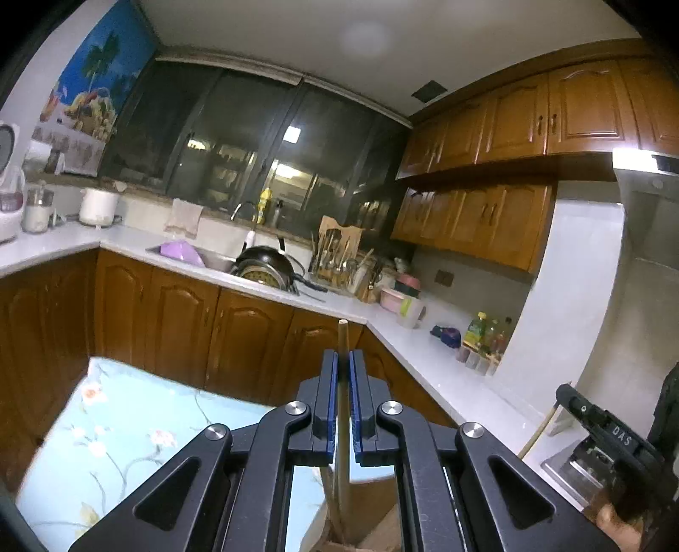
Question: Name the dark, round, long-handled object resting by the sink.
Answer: A frying pan or wok

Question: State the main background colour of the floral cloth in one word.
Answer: Blue

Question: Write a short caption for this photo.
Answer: A robotic gripper points into a kitchen with wooden cabinets, a white countertop and dark windows.

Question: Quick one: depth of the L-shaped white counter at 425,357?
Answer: 97cm

